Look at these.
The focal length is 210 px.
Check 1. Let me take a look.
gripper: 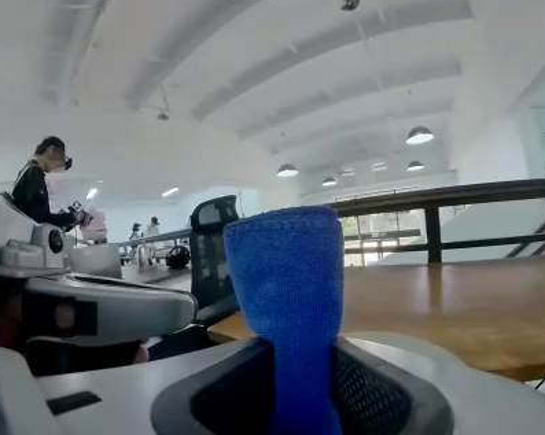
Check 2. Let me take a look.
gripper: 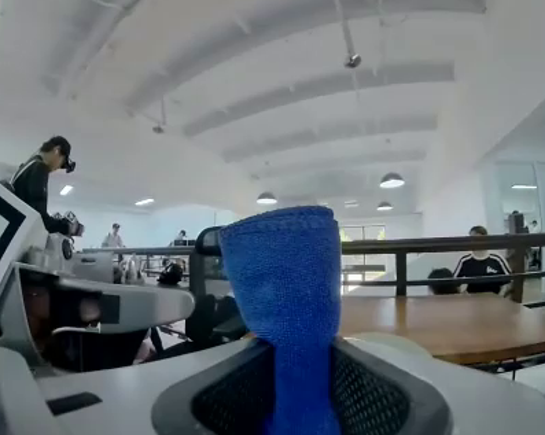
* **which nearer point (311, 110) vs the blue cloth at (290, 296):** The blue cloth at (290, 296).
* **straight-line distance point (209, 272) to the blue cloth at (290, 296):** 1193 millimeters.
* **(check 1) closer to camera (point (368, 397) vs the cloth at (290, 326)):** Point (368, 397).
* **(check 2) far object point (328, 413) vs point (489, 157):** Point (489, 157).
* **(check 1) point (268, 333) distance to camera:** 90 millimeters.
